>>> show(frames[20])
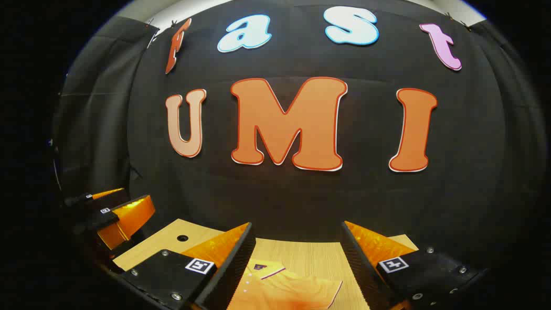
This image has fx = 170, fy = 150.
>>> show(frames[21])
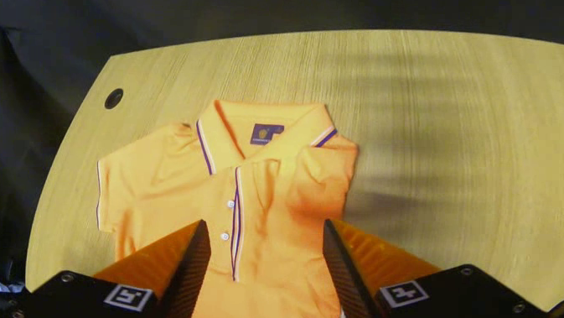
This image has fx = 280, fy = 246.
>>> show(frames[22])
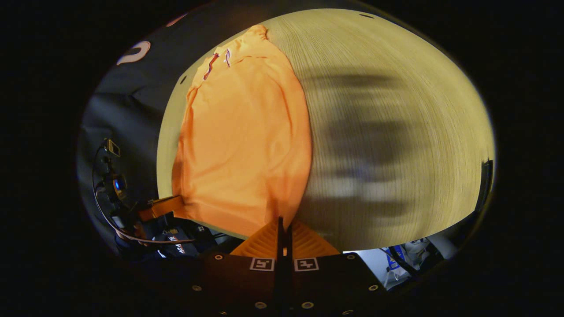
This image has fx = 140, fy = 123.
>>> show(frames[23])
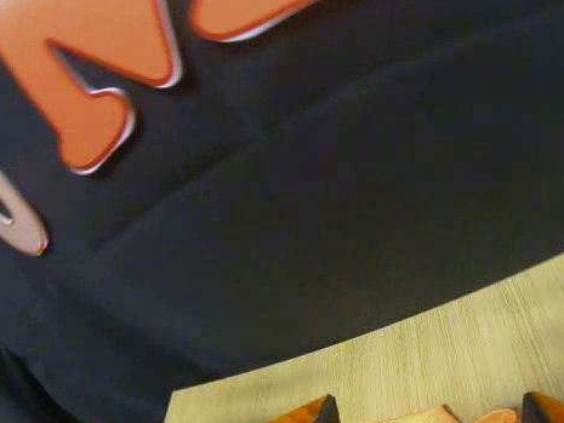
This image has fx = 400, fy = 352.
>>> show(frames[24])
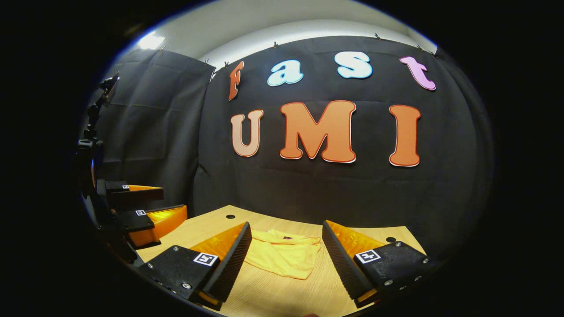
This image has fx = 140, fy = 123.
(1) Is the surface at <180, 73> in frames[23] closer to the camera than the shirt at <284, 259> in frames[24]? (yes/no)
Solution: Yes.
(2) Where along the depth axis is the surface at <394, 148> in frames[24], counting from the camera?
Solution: 17.7 inches.
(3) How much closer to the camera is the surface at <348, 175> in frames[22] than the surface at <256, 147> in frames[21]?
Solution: 7.6 inches.
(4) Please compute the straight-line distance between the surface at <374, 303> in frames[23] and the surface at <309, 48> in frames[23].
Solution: 12.8 inches.
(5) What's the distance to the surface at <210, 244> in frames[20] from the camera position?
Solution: 4.0 inches.
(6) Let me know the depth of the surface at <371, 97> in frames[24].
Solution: 18.0 inches.
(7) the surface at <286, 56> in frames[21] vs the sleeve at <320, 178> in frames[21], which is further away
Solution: The surface at <286, 56> in frames[21].
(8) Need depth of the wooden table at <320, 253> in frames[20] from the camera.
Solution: 20.0 inches.
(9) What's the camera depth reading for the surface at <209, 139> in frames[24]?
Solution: 33.1 inches.
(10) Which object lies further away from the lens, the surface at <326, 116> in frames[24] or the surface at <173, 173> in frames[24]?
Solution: The surface at <173, 173> in frames[24].
